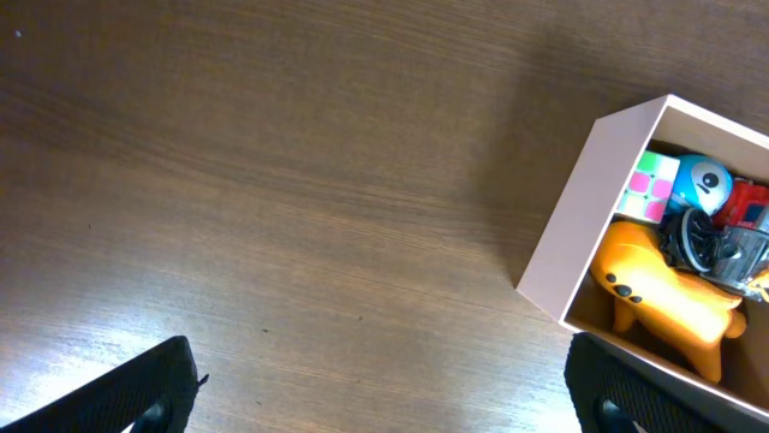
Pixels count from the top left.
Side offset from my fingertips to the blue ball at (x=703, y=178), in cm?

26.8 cm to the right

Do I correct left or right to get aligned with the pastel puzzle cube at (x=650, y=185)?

right

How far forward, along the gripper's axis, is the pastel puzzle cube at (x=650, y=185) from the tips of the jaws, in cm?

23.7 cm

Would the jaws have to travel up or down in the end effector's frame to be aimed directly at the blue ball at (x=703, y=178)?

down

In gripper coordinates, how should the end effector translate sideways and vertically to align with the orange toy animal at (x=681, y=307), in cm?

24.6 cm to the right / 13.7 cm down

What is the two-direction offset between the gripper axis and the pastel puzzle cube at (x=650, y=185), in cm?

22.4 cm to the right / 4.8 cm down

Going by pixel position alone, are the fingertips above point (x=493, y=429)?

yes

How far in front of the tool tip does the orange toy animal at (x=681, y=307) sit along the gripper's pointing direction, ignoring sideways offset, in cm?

18.7 cm

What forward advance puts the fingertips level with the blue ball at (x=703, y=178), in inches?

9.4 in

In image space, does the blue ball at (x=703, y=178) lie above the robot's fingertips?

yes

